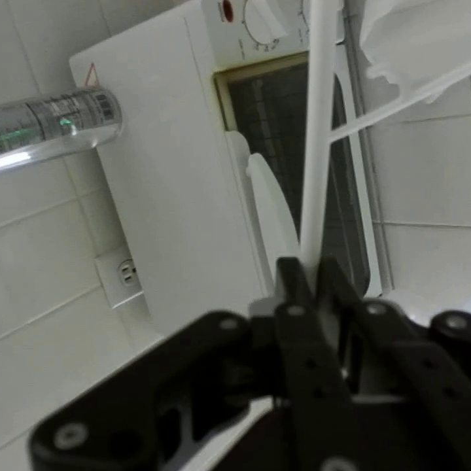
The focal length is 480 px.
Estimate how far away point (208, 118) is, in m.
0.394
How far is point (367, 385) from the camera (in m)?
0.117
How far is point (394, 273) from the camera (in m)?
0.564
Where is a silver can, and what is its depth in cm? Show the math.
Location: (8, 136)
Edges: (22, 101), (37, 161)
Size in the image = √((37 - 22)² + (161 - 101)²) = 62 px
Real size ≈ 5.4 cm
Depth = focal length · real size / size in the image = 480 · 5.4 / 62 = 41.8 cm
